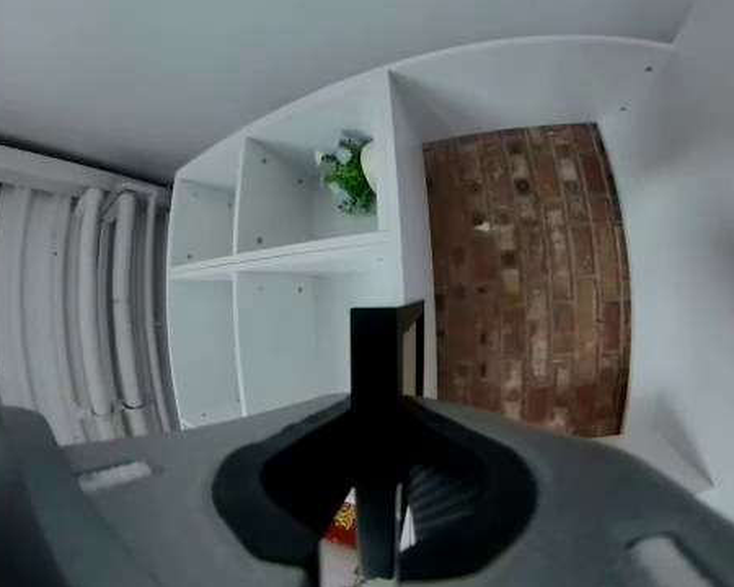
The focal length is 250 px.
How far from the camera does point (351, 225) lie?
62.8cm

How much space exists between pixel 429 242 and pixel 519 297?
10.00 inches

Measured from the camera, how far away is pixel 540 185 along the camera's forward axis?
0.492 m

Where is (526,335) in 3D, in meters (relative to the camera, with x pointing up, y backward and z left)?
(-0.103, -0.523, -0.376)

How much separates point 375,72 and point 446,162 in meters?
0.321

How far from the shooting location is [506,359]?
1.779 ft

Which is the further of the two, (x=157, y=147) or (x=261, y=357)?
(x=157, y=147)

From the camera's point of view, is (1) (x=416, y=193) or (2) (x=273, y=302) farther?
(2) (x=273, y=302)

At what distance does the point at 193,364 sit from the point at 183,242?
1.177 ft

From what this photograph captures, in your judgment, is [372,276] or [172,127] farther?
[172,127]

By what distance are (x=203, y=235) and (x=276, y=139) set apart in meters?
0.394

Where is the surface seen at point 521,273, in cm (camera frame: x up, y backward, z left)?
(4.5, -52.5, -36.4)

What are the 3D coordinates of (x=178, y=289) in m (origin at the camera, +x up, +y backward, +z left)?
(0.005, -0.614, 0.541)

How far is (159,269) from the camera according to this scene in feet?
3.642

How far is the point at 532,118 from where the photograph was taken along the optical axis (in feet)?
1.349

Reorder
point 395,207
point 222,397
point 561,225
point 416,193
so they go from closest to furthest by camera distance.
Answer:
point 395,207
point 416,193
point 561,225
point 222,397

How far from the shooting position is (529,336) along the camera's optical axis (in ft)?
1.707

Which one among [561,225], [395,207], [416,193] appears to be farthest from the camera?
[561,225]

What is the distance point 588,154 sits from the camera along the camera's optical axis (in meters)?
0.432

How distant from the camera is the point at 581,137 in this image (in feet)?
1.423

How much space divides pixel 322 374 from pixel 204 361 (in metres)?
0.368

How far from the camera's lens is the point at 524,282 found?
52.2cm

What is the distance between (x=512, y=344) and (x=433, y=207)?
1.301 feet
